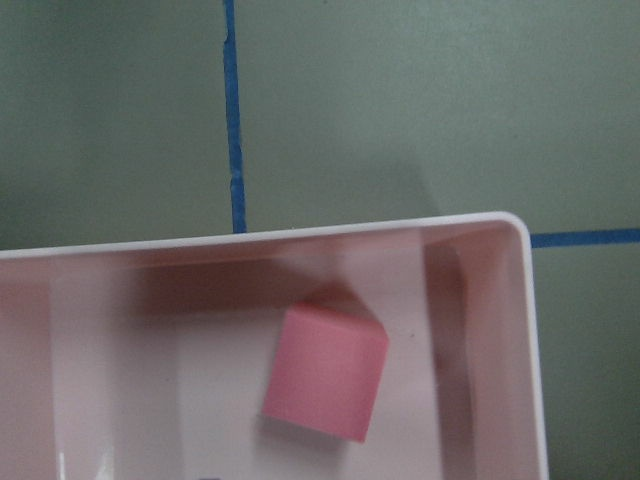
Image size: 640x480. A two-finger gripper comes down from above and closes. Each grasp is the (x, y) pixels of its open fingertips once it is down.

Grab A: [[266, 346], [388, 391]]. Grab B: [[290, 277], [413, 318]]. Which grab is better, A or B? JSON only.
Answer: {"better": "A", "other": "slips"}

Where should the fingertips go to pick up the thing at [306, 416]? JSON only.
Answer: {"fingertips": [[265, 347], [391, 382]]}

